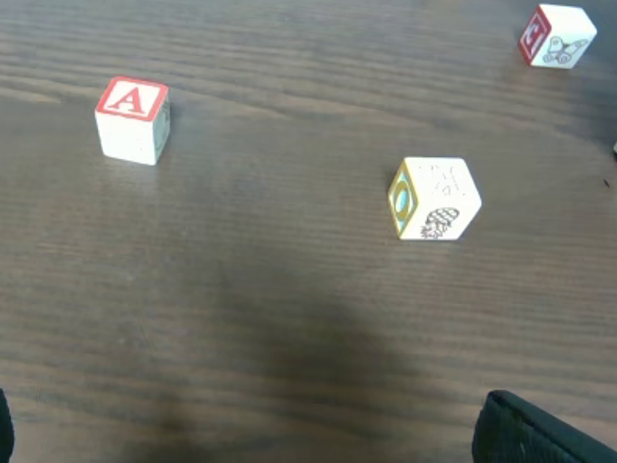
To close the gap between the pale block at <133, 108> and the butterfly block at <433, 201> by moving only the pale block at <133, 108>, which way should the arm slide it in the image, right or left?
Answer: right
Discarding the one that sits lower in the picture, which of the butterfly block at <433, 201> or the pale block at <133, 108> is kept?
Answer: the pale block
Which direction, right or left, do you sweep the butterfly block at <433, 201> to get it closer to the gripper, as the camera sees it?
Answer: left
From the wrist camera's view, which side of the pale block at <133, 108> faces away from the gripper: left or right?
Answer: left
